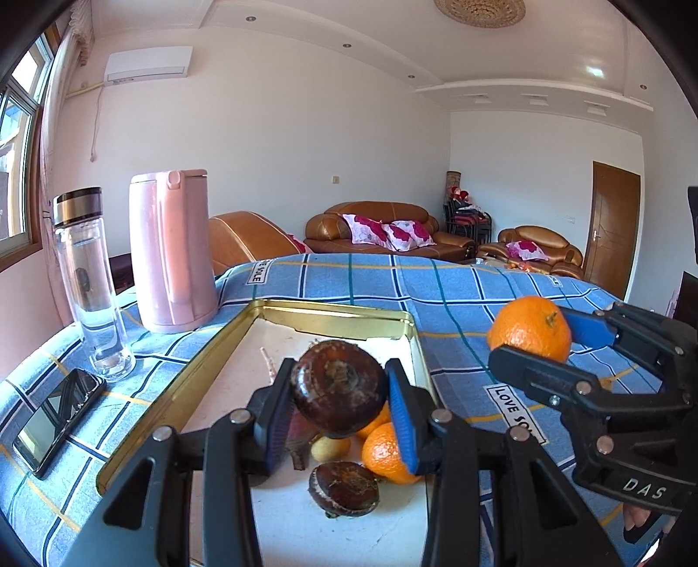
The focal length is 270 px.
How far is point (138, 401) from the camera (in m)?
0.195
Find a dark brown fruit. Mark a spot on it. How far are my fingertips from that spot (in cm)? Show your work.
Where the fingertips would meet: at (340, 367), depth: about 13.1 cm
Dark brown fruit: at (338, 388), depth: about 9.7 cm
Ahead = object depth - fingertip depth = 9.7 - 13.1 = -3.4 cm
Right of the fingertips: about -0.1 cm
Down from the fingertips: about -0.1 cm
Total distance = sqrt(ahead^2 + right^2 + down^2) = sqrt((-3.4)^2 + (-0.1)^2 + (-0.1)^2) = 3.4 cm
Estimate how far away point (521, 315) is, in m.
0.103
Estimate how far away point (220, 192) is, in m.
2.090
